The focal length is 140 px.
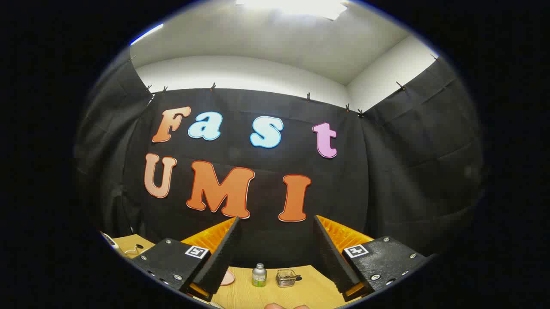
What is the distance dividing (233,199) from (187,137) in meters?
0.546

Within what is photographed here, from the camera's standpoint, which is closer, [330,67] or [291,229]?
[291,229]

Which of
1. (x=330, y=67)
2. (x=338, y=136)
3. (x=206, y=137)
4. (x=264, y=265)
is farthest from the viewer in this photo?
(x=330, y=67)

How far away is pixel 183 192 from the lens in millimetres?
650

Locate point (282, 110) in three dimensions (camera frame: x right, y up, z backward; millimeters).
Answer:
(26, 439, -1012)

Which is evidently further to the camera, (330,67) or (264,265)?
(330,67)

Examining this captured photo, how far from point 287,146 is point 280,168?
0.167 metres

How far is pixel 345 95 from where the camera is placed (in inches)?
74.88

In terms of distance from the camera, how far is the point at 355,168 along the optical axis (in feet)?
3.003

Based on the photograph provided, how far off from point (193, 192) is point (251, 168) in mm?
373

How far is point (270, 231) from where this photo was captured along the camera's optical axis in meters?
0.668

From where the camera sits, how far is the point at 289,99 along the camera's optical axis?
1076mm

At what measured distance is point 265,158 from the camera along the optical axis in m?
0.820

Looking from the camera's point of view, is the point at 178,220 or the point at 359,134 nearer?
the point at 178,220

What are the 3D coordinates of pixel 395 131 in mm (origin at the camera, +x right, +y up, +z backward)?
(942, 270, -823)

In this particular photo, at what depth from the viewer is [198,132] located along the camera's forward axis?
800mm

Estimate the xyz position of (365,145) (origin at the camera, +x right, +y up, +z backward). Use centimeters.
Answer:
(72.4, 14.1, -102.8)

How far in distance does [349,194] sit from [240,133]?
0.850m

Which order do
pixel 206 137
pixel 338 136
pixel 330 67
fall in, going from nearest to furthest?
pixel 206 137 → pixel 338 136 → pixel 330 67

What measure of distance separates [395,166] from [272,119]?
3.269 ft

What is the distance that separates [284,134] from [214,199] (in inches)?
24.60

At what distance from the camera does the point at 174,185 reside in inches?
25.52

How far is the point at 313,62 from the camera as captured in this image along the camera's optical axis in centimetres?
169.5
